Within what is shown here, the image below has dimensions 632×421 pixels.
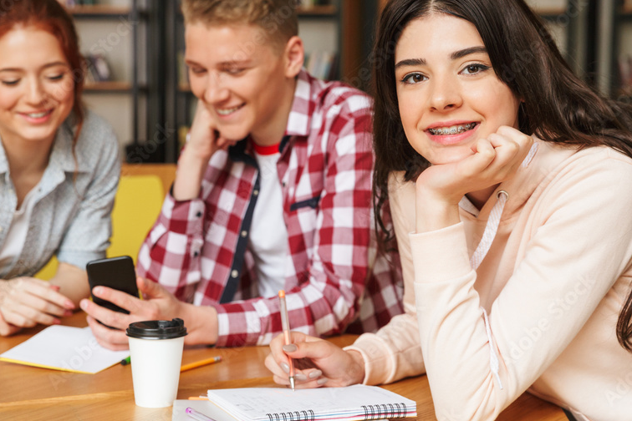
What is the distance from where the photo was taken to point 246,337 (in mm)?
1308

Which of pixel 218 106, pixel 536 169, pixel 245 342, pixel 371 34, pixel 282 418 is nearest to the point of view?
pixel 282 418

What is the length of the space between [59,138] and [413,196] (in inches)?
36.8

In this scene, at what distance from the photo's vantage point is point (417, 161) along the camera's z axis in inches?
50.6

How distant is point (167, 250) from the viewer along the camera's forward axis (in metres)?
1.64

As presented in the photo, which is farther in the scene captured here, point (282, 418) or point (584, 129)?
point (584, 129)

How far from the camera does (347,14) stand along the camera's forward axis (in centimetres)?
476

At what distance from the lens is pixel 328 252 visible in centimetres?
145

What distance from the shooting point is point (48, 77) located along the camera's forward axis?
1604mm

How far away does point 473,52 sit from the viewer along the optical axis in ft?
3.47

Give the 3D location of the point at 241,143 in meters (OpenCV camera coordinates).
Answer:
(-0.18, -0.16, 1.71)

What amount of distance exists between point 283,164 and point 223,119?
17 cm

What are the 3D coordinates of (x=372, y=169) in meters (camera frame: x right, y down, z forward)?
(0.12, -0.09, 1.50)

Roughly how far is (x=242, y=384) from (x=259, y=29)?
80 centimetres

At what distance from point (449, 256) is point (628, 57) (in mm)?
4166

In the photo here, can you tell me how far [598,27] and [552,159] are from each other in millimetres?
4107

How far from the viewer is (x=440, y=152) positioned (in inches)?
43.0

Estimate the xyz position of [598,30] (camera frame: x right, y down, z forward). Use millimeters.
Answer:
(1842, -1173, 4730)

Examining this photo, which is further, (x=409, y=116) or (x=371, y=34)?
(x=371, y=34)

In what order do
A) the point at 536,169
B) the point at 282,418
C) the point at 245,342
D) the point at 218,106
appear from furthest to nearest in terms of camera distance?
the point at 218,106
the point at 245,342
the point at 536,169
the point at 282,418

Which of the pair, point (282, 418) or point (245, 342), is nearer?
point (282, 418)

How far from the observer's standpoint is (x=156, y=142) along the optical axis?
16.4 feet

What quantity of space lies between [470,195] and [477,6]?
317 millimetres
